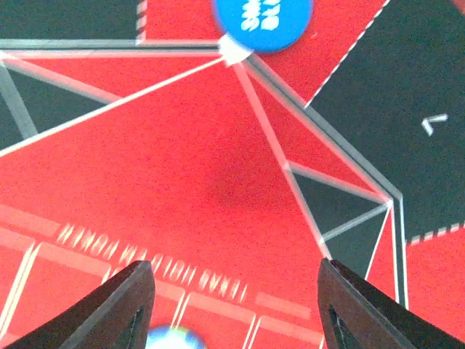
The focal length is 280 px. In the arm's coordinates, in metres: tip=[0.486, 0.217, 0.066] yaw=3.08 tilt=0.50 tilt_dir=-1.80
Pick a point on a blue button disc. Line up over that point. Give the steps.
Blue button disc: at (263, 22)
Where the gripper would land: (227, 249)
Gap right in the picture ≈ 0.016 m
Gap up in the picture ≈ 0.110 m
Picture right, in the arm's axes = (cos(yaw), sin(yaw)) = (cos(3.08), sin(3.08)) = (-0.998, 0.062)
Picture up, in the arm's axes = (-sin(yaw), cos(yaw)) = (-0.062, -0.998)
Move = gap right * picture right + gap up * picture up = 0.016 * (-0.998, 0.062) + 0.110 * (-0.062, -0.998) = (-0.023, -0.109) m
Goal = tip + move = (0.486, 0.217) + (-0.023, -0.109) = (0.463, 0.108) m
Distance to move = sqrt((-0.023)^2 + (-0.109)^2) = 0.111 m
Lined up to begin with (within 0.02 m)? 0.111 >= 0.02, so no
